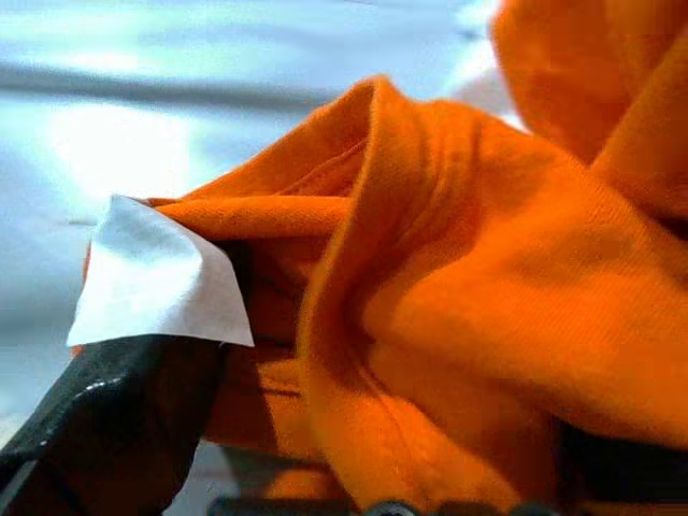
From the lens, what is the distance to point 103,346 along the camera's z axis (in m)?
0.063

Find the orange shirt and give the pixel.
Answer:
(429, 269)

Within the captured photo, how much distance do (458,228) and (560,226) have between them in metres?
0.015

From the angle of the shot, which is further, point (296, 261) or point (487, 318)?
point (296, 261)

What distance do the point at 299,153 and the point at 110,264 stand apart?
0.040m

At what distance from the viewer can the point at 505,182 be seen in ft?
0.234

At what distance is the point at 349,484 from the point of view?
68 millimetres

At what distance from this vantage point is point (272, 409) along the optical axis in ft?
0.284

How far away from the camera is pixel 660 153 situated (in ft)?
0.212

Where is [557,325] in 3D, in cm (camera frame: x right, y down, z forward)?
(3.0, 1.0, 6.2)

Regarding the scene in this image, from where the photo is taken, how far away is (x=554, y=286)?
2.56 inches

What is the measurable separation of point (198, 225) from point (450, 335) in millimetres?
49

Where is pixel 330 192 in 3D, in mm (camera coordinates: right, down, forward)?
(-3, -12, 88)

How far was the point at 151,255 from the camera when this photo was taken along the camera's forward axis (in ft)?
0.237

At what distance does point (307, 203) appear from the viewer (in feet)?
0.262

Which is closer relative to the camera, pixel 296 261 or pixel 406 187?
pixel 406 187
